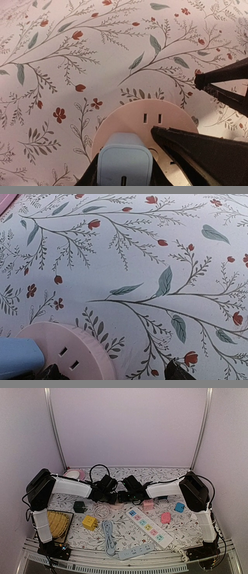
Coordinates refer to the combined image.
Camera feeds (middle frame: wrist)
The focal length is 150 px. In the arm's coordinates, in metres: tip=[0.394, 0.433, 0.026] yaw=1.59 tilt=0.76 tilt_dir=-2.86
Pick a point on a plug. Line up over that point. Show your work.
Plug: pixel (7, 361)
Spot straight below the gripper: (119, 366)
Offset right in the image ≈ -0.051 m
Offset up in the image ≈ 0.008 m
Image right, in the arm's axes = (cos(yaw), sin(yaw)) = (cos(1.59), sin(1.59)) = (-0.019, 1.000)
Image up, in the arm's axes = (-sin(yaw), cos(yaw)) = (-1.000, -0.019)
Move = offset right × image right + offset up × image up = -0.051 × (-0.019, 1.000) + 0.008 × (-1.000, -0.019) = (-0.007, -0.051) m
New position = tip + move = (0.394, 0.433) + (-0.007, -0.051) = (0.387, 0.382) m
Length of the move = √((-0.007)² + (-0.051)²) = 0.051 m
Already lined up (within 0.02 m)? 0.051 ≥ 0.02, so no
